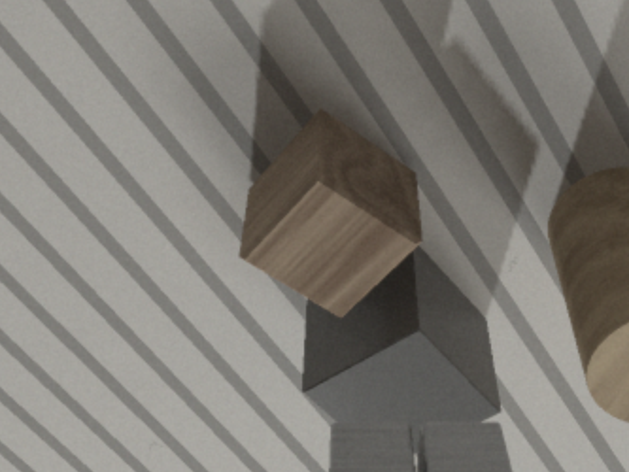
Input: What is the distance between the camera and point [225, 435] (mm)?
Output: 245 millimeters
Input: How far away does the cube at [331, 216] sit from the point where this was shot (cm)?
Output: 17 centimeters
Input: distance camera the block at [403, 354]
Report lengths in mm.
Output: 188 millimeters
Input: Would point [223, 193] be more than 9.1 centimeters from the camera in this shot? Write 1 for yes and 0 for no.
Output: 1
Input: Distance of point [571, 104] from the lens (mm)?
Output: 187 millimeters
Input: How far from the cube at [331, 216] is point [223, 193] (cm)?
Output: 3 centimeters
